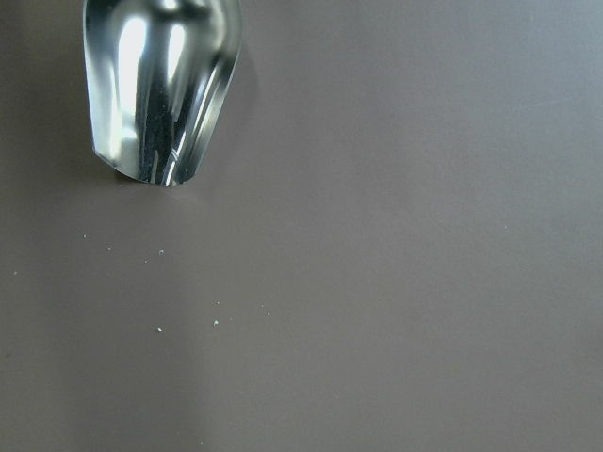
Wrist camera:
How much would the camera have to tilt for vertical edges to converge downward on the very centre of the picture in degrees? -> 3 deg
